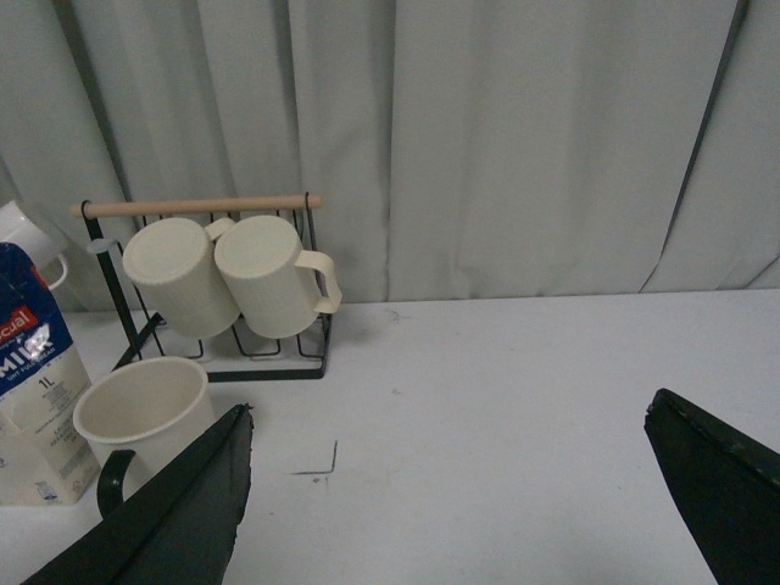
* **the cup forward distance from tips along the gripper's axis:** 0.225m
* **forward gap from the jaw tips along the gripper's axis to the milk:** 0.183m
* **shift to point the fingers at the cup:** 0.218m to the left / 0.210m down
* **gripper lateral delta to the milk:** 0.260m to the left
